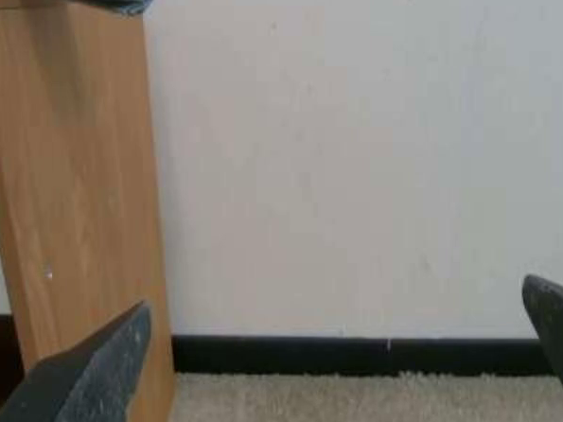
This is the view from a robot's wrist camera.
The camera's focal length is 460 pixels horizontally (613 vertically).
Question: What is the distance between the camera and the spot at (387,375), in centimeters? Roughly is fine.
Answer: 76 cm.

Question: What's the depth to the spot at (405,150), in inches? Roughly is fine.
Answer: 26 in.

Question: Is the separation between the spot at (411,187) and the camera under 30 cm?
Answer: No.

